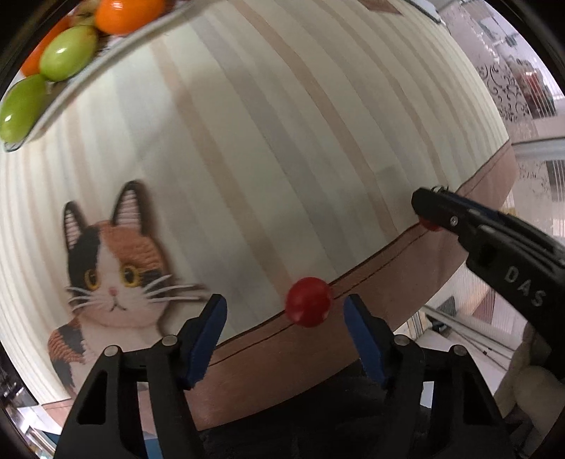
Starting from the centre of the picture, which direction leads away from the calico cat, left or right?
right
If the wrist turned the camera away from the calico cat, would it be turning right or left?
right
